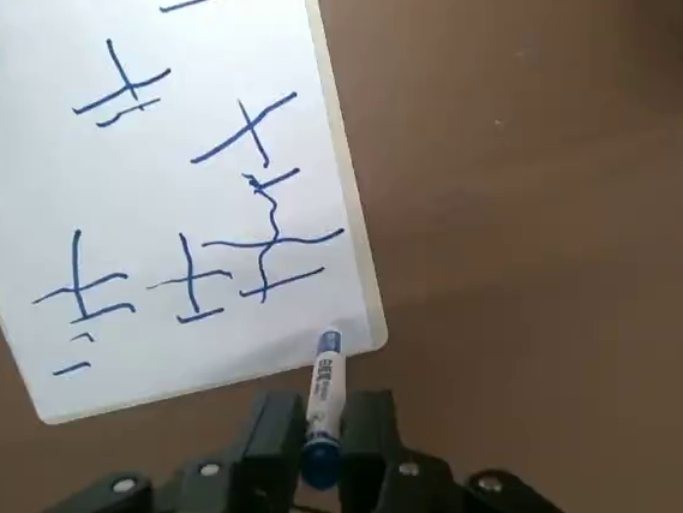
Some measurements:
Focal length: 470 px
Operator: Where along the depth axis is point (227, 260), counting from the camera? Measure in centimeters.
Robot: It's 27.8 centimeters away.
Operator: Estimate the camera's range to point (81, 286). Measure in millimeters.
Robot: 276 millimeters or so.
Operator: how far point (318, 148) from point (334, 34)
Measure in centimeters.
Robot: The distance is about 6.2 centimeters.
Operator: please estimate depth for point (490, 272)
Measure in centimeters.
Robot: That's 29.0 centimeters.
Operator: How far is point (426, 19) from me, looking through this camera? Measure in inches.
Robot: About 10.3 inches from the camera.
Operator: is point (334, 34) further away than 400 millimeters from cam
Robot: No.
